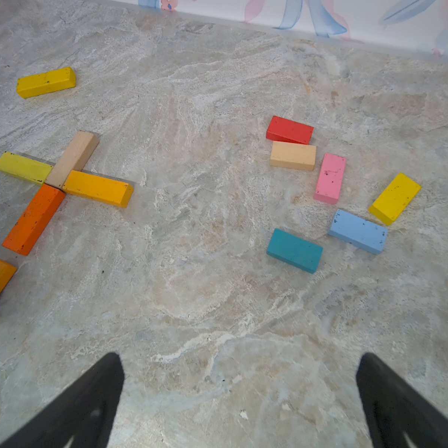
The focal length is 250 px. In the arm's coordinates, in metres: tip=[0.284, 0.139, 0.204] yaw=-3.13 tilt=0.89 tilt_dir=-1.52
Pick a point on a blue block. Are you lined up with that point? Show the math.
Blue block: at (358, 232)
Going straight down, the gripper lands at: (252, 353)
Gap right in the image ≈ 0.126 m
Gap up in the image ≈ 0.123 m
Image right, in the arm's axes = (cos(yaw), sin(yaw)) = (cos(-3.13), sin(-3.13)) = (-1.000, -0.012)
Image up, in the arm's axes = (-sin(yaw), cos(yaw)) = (0.012, -1.000)
Move = gap right · image right + gap up · image up = 0.126 · (-1.000, -0.012) + 0.123 · (0.012, -1.000) = (-0.125, -0.125) m
Goal = tip + move = (0.284, 0.139) + (-0.125, -0.125) = (0.159, 0.014) m
Distance to move = √((-0.125)² + (-0.125)²) = 0.177 m
Lined up (within 0.02 m)? 0.177 ≥ 0.02, so no
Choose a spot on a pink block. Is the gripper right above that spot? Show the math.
Pink block: at (330, 178)
Going straight down, the gripper lands at: (252, 353)
Gap right in the image ≈ 0.102 m
Gap up in the image ≈ 0.192 m
Image right, in the arm's axes = (cos(yaw), sin(yaw)) = (cos(-3.13), sin(-3.13)) = (-1.000, -0.012)
Image up, in the arm's axes = (-sin(yaw), cos(yaw)) = (0.012, -1.000)
Move = gap right · image right + gap up · image up = 0.102 · (-1.000, -0.012) + 0.192 · (0.012, -1.000) = (-0.100, -0.193) m
Goal = tip + move = (0.284, 0.139) + (-0.100, -0.193) = (0.184, -0.054) m
Distance to move = √((-0.100)² + (-0.193)²) = 0.217 m
Lined up (within 0.02 m)? 0.217 ≥ 0.02, so no
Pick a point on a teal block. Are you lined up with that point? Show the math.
Teal block: at (294, 250)
Going straight down, the gripper lands at: (252, 353)
Gap right in the image ≈ 0.050 m
Gap up in the image ≈ 0.102 m
Image right, in the arm's axes = (cos(yaw), sin(yaw)) = (cos(-3.13), sin(-3.13)) = (-1.000, -0.012)
Image up, in the arm's axes = (-sin(yaw), cos(yaw)) = (0.012, -1.000)
Move = gap right · image right + gap up · image up = 0.050 · (-1.000, -0.012) + 0.102 · (0.012, -1.000) = (-0.049, -0.103) m
Goal = tip + move = (0.284, 0.139) + (-0.049, -0.103) = (0.235, 0.036) m
Distance to move = √((-0.049)² + (-0.103)²) = 0.114 m
Lined up (within 0.02 m)? 0.114 ≥ 0.02, so no
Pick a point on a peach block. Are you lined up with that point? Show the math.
Peach block: at (292, 155)
Going straight down, the gripper lands at: (252, 353)
Gap right in the image ≈ 0.057 m
Gap up in the image ≈ 0.227 m
Image right, in the arm's axes = (cos(yaw), sin(yaw)) = (cos(-3.13), sin(-3.13)) = (-1.000, -0.012)
Image up, in the arm's axes = (-sin(yaw), cos(yaw)) = (0.012, -1.000)
Move = gap right · image right + gap up · image up = 0.057 · (-1.000, -0.012) + 0.227 · (0.012, -1.000) = (-0.054, -0.228) m
Goal = tip + move = (0.284, 0.139) + (-0.054, -0.228) = (0.230, -0.089) m
Distance to move = √((-0.054)² + (-0.228)²) = 0.234 m
Lined up (within 0.02 m)? 0.234 ≥ 0.02, so no
